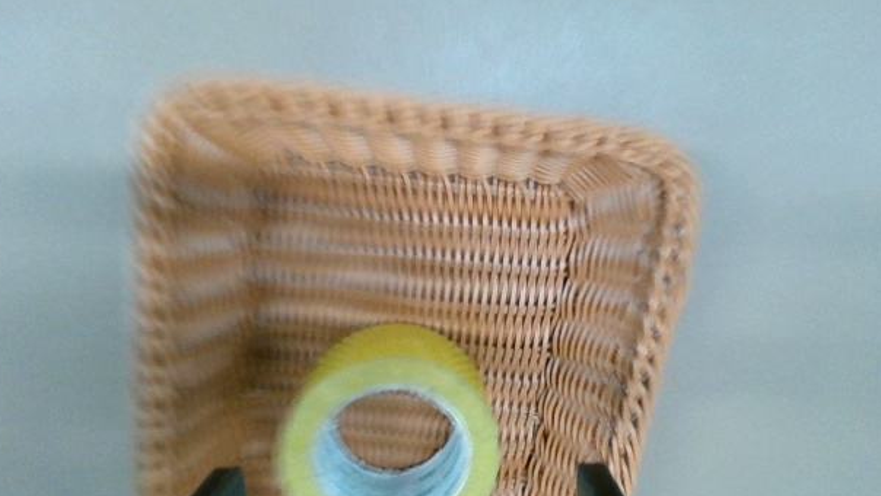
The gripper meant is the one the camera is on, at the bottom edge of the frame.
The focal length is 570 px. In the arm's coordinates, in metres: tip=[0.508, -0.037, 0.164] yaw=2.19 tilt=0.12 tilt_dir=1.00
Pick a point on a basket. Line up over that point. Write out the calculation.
Basket: pixel (416, 137)
Going straight down, the gripper lands at: (413, 313)
Error right in the picture: about 0.004 m
Error up in the picture: about 0.095 m
Picture right, in the arm's axes = (cos(yaw), sin(yaw)) = (cos(2.19), sin(2.19)) = (-0.580, 0.814)
Picture up, in the arm's axes = (-sin(yaw), cos(yaw)) = (-0.814, -0.580)
Move = error right * picture right + error up * picture up = 0.004 * (-0.580, 0.814) + 0.095 * (-0.814, -0.580) = (-0.080, -0.052) m
Target = tip + move = (0.508, -0.037) + (-0.080, -0.052) = (0.428, -0.089) m
Length of the move = sqrt((-0.080)^2 + (-0.052)^2) = 0.095 m
Already lined up (within 0.02 m)? 0.095 >= 0.02, so no
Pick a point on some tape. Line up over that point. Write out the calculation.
Tape: pixel (393, 353)
Going straight down, the gripper lands at: (413, 313)
Error right in the picture: about -0.010 m
Error up in the picture: about -0.005 m
Picture right, in the arm's axes = (cos(yaw), sin(yaw)) = (cos(2.19), sin(2.19)) = (-0.580, 0.814)
Picture up, in the arm's axes = (-sin(yaw), cos(yaw)) = (-0.814, -0.580)
Move = error right * picture right + error up * picture up = -0.010 * (-0.580, 0.814) + (-0.005) * (-0.814, -0.580) = (0.010, -0.005) m
Target = tip + move = (0.508, -0.037) + (0.010, -0.005) = (0.518, -0.042) m
Length of the move = sqrt(0.010^2 + (-0.005)^2) = 0.011 m
Already lined up (within 0.02 m)? 0.011 < 0.02, so yes
